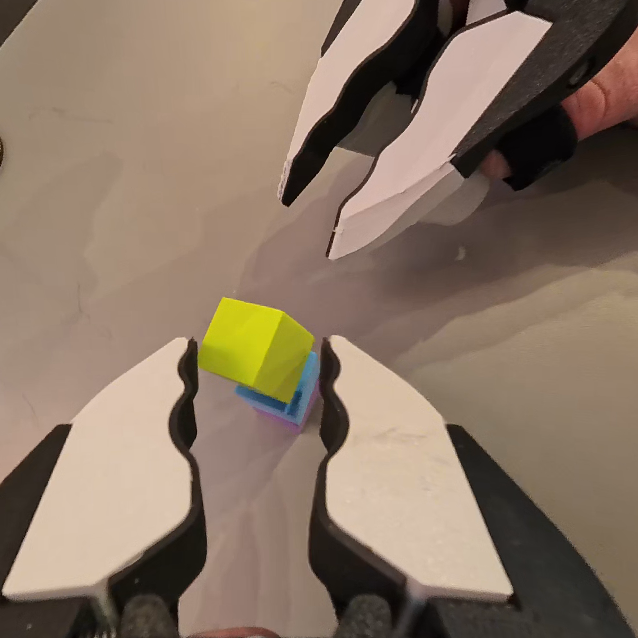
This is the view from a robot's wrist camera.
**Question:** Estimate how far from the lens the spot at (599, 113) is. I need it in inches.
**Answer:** 6.6in

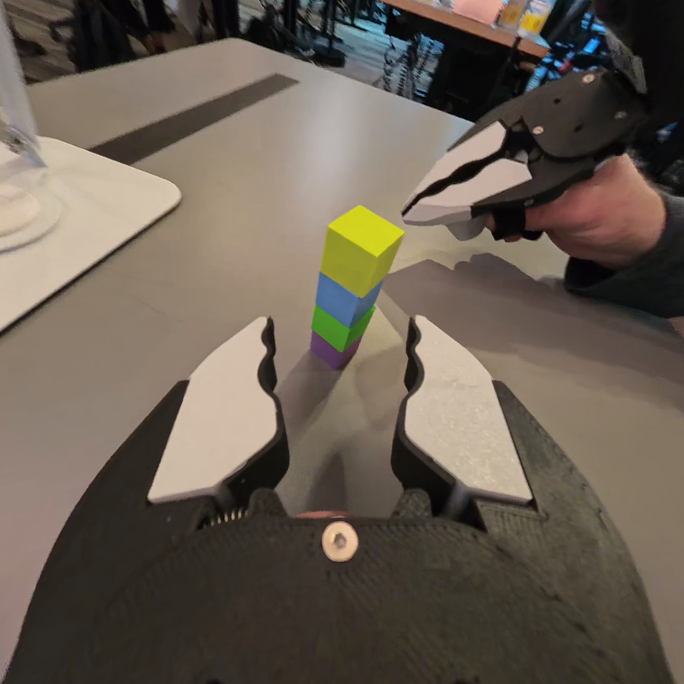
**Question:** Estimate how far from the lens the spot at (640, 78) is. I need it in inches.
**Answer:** 6.3in

